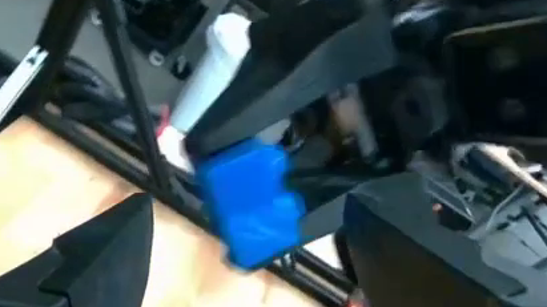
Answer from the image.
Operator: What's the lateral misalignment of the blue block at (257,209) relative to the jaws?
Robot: 0.2 centimeters to the right.
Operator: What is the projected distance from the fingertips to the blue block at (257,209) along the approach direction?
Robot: 0.8 centimeters.
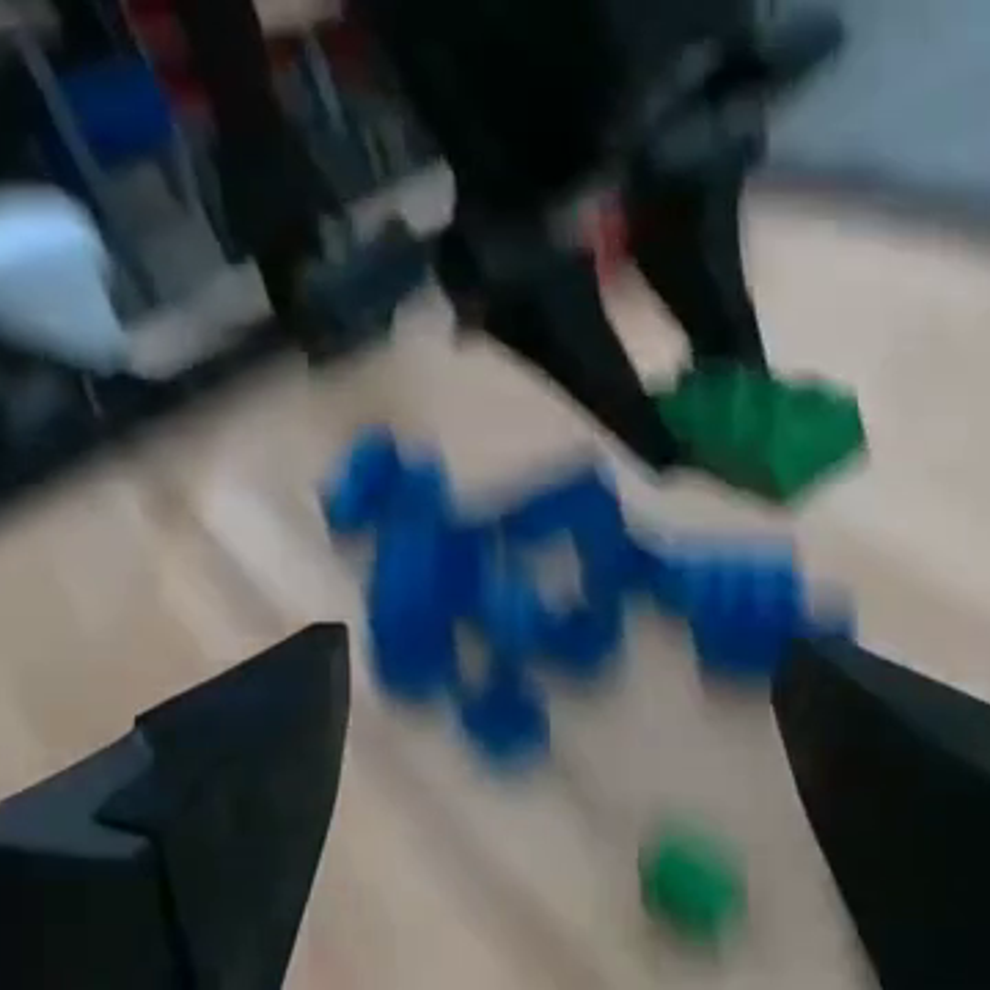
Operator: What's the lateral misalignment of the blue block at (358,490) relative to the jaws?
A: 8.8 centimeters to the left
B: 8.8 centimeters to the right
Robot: A
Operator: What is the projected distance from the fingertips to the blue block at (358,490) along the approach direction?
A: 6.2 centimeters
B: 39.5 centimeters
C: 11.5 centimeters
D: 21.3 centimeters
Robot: B
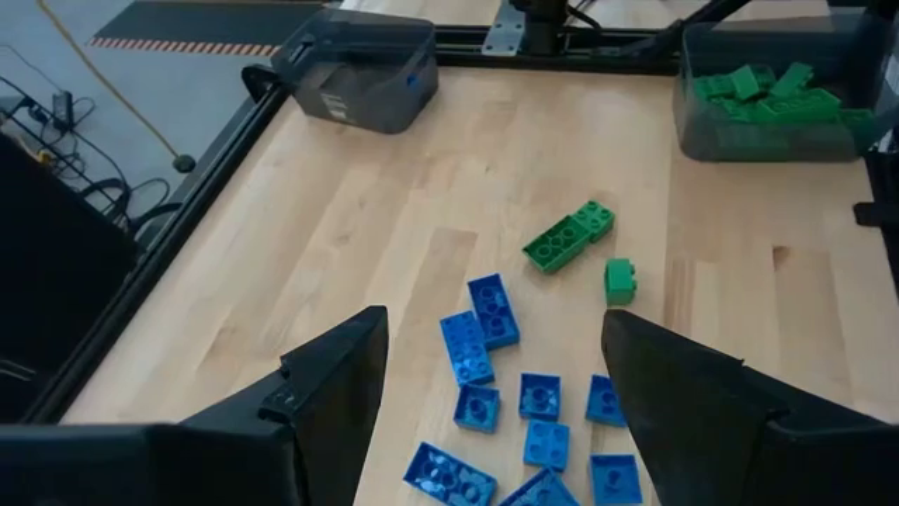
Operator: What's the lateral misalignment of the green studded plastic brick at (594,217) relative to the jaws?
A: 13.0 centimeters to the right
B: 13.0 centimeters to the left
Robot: A
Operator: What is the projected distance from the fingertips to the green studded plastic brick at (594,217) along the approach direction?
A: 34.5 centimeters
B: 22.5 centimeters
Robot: A
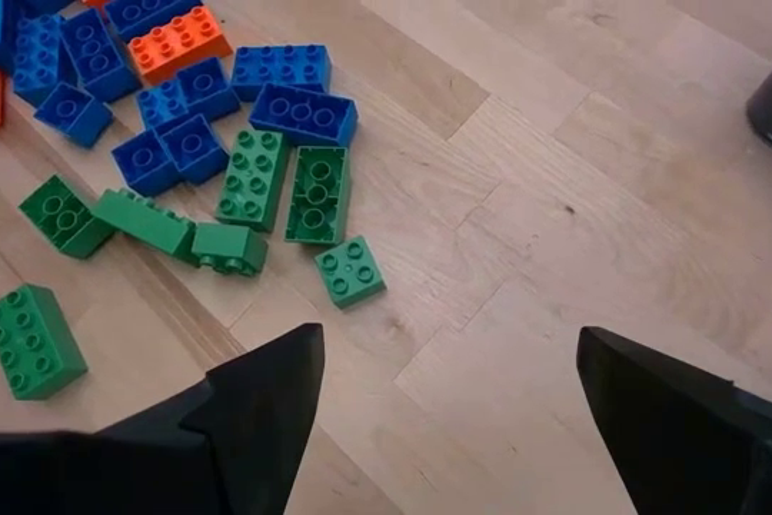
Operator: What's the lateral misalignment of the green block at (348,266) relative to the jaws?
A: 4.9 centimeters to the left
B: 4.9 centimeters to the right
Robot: A
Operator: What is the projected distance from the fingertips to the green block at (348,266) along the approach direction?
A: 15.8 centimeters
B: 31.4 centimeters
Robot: A
